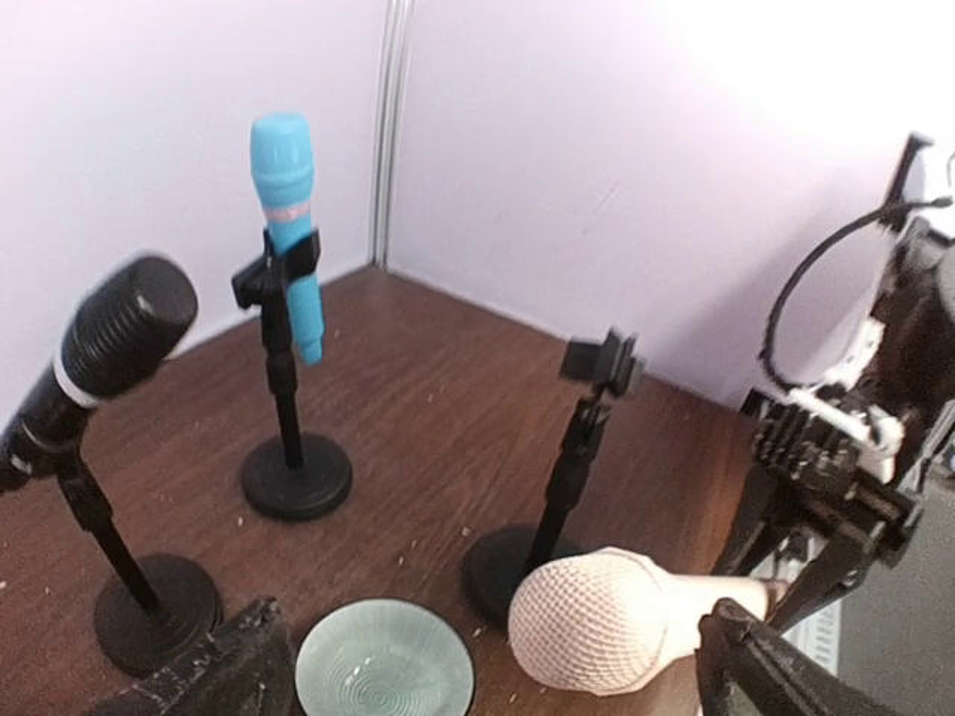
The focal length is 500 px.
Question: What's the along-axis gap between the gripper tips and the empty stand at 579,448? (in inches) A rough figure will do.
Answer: around 8 in

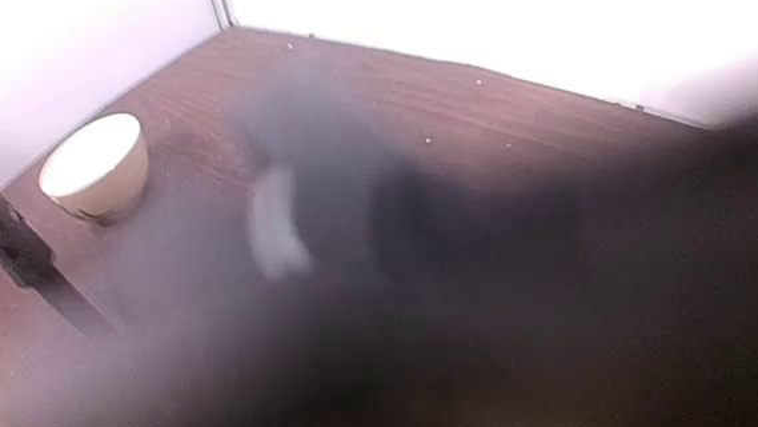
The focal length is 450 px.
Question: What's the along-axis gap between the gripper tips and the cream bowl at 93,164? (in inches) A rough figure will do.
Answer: around 11 in

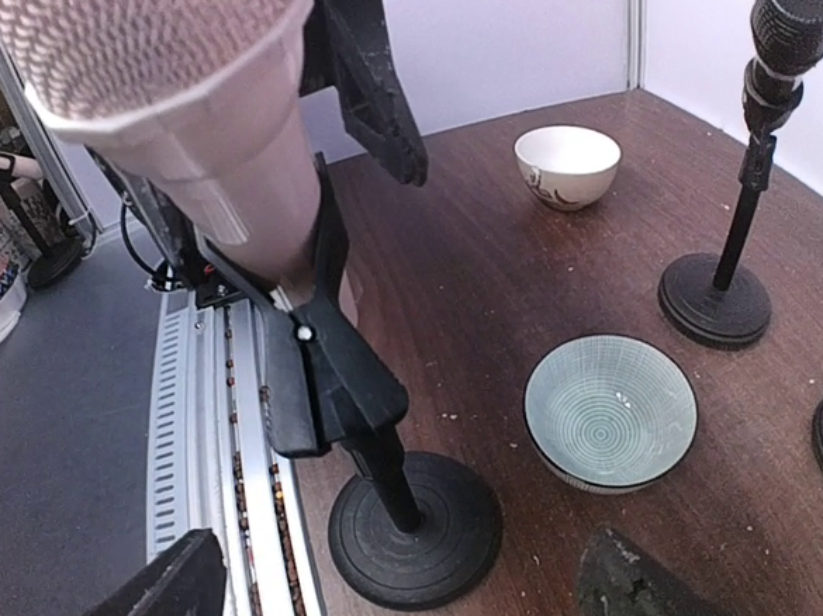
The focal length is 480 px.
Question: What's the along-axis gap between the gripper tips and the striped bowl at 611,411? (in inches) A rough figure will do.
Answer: around 7 in

